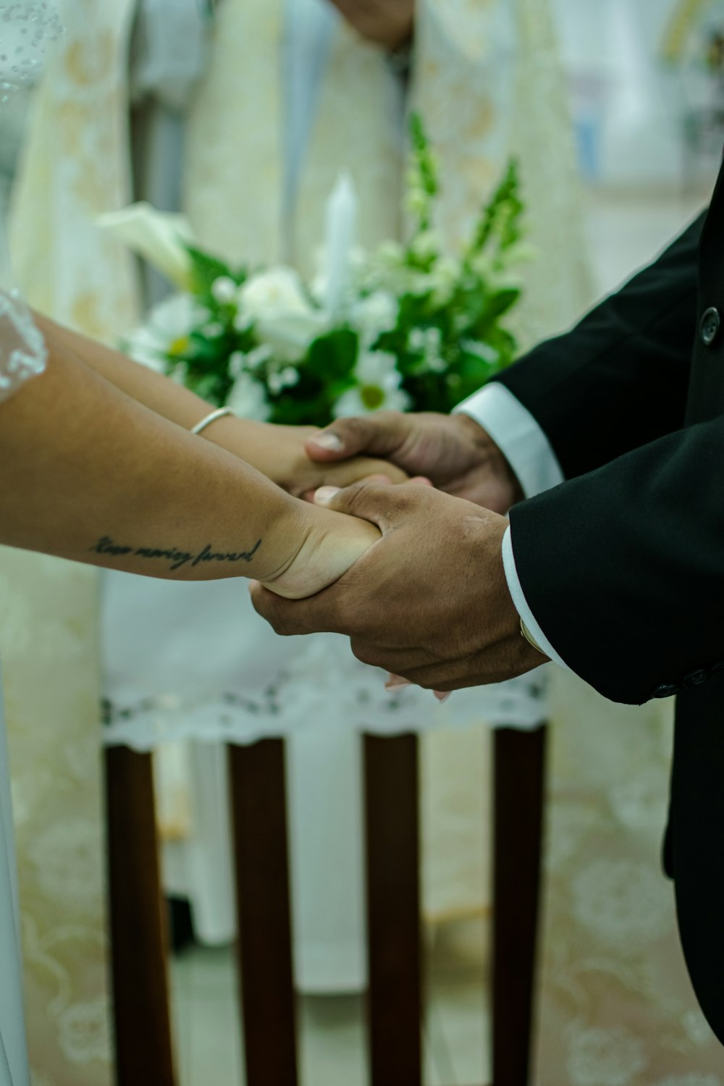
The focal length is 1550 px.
the white dress shirt cuff near 524,604 end-to-end length - 0.11 m
less depth (the white flower arrangement vs the white dress shirt cuff near 524,604) - the white dress shirt cuff
